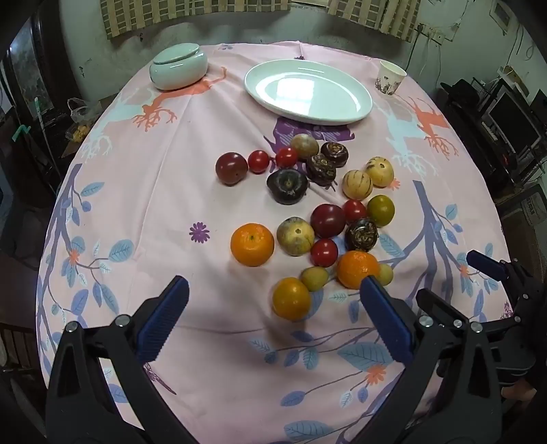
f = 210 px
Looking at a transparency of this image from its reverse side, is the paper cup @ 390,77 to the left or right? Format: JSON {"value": "left"}
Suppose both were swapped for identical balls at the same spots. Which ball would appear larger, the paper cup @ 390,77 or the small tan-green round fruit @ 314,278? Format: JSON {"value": "the small tan-green round fruit"}
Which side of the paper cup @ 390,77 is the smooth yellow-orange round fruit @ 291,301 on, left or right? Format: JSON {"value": "left"}
